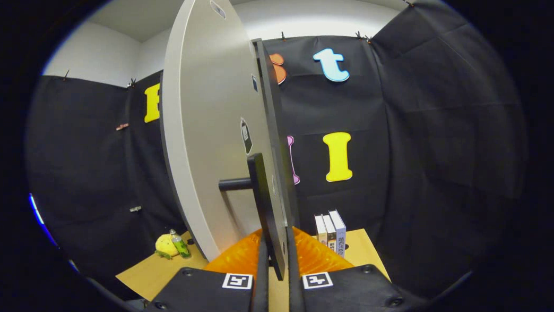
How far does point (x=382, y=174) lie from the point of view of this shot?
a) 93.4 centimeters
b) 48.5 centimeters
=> a)
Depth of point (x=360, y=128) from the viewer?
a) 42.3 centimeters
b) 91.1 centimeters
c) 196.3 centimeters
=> b)
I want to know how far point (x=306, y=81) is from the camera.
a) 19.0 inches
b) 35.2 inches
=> b)
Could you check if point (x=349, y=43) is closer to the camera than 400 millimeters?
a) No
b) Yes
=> a)
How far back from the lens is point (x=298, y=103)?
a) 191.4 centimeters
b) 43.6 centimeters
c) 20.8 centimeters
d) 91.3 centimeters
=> d)
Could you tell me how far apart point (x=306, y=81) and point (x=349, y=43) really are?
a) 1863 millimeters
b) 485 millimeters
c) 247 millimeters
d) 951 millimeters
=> b)
